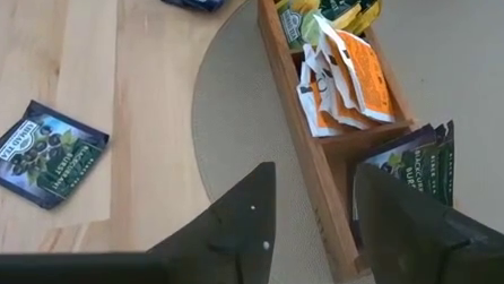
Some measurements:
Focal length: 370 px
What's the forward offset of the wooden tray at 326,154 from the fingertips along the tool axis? 5 inches
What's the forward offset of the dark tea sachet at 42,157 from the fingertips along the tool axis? 6 inches
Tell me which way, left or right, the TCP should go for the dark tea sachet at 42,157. Left
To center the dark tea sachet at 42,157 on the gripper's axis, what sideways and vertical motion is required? Left by 8 inches; down by 3 inches
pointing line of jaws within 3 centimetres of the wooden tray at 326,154 No
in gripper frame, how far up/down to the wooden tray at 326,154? Down by 2 inches
